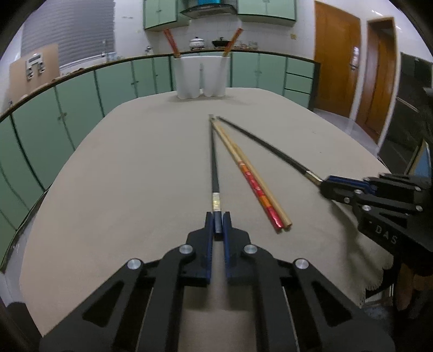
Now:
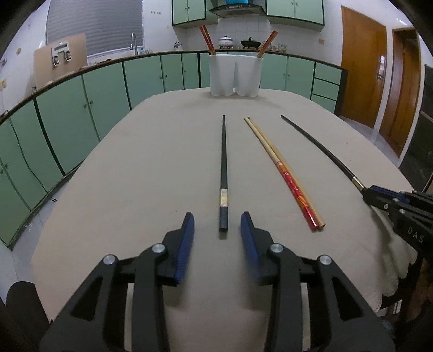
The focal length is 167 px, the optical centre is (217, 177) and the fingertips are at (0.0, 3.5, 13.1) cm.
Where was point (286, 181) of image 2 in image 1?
[248, 181]
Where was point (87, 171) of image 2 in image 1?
[65, 182]
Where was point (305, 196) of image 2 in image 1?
[268, 195]
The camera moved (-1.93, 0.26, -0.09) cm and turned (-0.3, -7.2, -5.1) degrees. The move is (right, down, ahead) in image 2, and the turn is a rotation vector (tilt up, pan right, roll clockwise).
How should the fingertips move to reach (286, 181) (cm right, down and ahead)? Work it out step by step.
Same point in image 1: (248, 181)
Lens distortion: too large to triangulate
Depth by eye ≈ 16.3 cm
Right of the camera ≈ 7.1 cm
Down from the camera ≈ 0.4 cm
Offset = (right, down, depth) - fingertips = (7.1, 0.4, 16.3) - (0.0, 3.5, 13.1) = (7.1, -3.1, 3.2) cm
Between the fingers? no
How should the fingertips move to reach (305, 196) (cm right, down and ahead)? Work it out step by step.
Same point in image 1: (268, 195)
Lens distortion: too large to triangulate
Depth by eye ≈ 14.2 cm
Right of the camera ≈ 8.3 cm
Down from the camera ≈ 1.8 cm
Offset = (right, down, depth) - fingertips = (8.3, 1.8, 14.2) - (0.0, 3.5, 13.1) = (8.3, -1.7, 1.1) cm
Between the fingers? no
